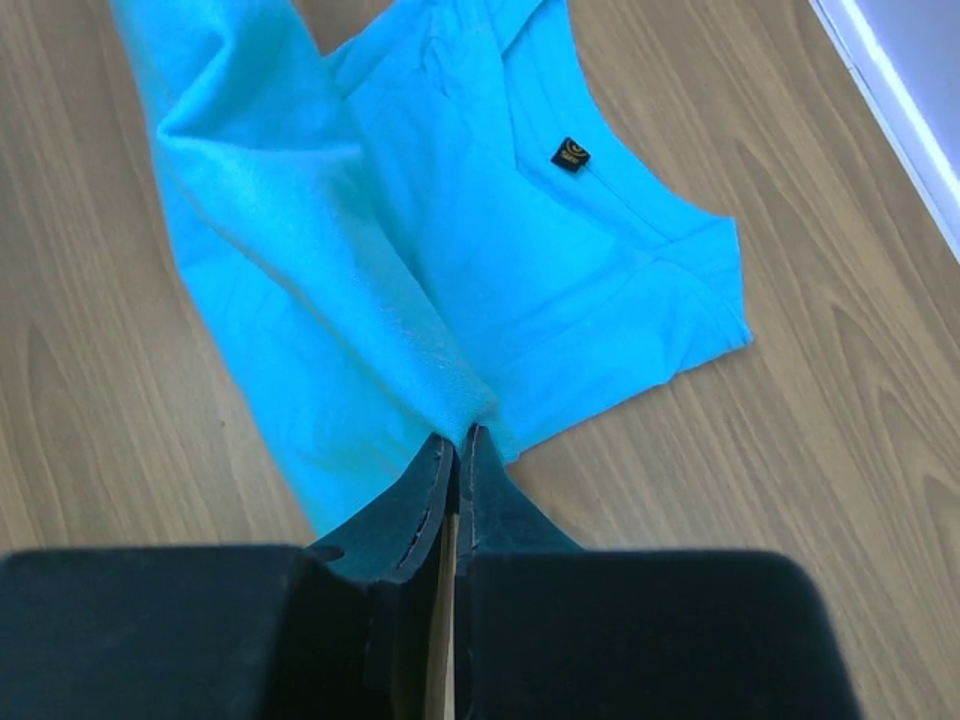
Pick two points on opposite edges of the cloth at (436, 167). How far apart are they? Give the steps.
Actual span ≈ 23.3 cm
Endpoints: (189, 291), (587, 93)
Span in the image = √((587 − 189)² + (291 − 93)²) = 445 px
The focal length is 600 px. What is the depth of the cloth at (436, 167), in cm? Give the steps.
Depth = focal length × actual span / span in the image = 600 × 23.3 / 445 = 31.4 cm
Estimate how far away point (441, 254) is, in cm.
30.0
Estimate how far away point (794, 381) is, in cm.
28.7
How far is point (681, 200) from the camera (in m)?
0.302
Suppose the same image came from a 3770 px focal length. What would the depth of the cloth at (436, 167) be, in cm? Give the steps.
Depth = focal length × actual span / span in the image = 3770 × 23.3 / 445 = 197.4 cm
